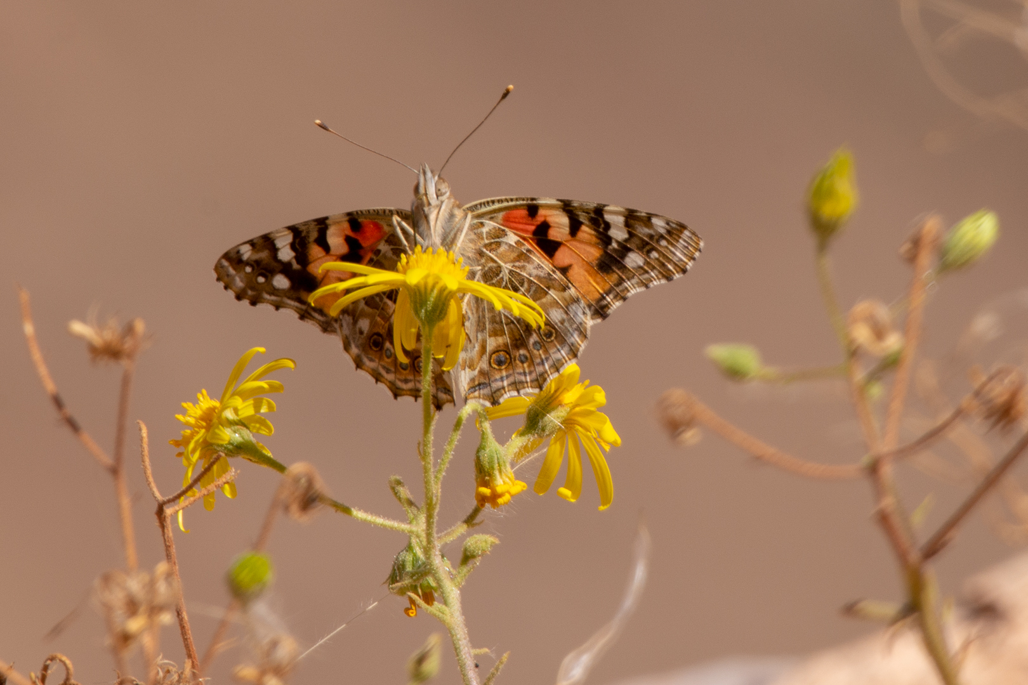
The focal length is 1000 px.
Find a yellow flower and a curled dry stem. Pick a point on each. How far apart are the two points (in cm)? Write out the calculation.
Yellow flower: at (422, 299), depth ≈ 11.2 cm
Curled dry stem: at (759, 450), depth ≈ 11.0 cm
Gap in the image plane ≈ 4.1 cm
Depth gap = 11.2 - 11.0 = 0.2 cm
Straight-line distance = √(gap in the image plane² + depth gap²) = √(4.1² + 0.2²) = 4.1 cm
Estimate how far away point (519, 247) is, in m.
0.136
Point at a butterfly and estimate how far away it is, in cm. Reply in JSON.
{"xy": [494, 255], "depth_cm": 13.6}
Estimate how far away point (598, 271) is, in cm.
13.4
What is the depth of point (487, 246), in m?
0.136
